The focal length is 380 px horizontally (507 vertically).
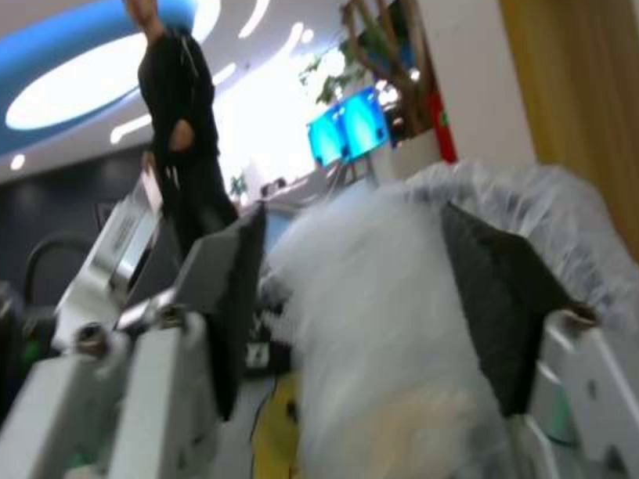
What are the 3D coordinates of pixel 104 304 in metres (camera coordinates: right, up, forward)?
(-0.138, -0.031, 0.246)

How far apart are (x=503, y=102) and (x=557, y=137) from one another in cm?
71.6

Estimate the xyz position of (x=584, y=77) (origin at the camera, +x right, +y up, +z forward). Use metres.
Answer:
(0.322, 0.148, 0.450)

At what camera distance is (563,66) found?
0.424 meters

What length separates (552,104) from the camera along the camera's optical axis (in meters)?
0.405

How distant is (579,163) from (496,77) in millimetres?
709

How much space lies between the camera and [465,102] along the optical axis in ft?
3.738

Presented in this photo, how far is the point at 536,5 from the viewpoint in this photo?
405 mm

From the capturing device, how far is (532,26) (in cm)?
39.7

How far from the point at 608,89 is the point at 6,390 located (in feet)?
2.103

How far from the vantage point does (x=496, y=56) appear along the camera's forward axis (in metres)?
1.020

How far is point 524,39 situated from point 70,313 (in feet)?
1.470

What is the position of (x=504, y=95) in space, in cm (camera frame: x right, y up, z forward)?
(51.2, 29.8, 103.5)

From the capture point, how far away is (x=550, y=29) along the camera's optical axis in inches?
16.38

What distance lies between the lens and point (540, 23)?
407mm

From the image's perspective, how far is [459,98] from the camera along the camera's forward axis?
1155 mm
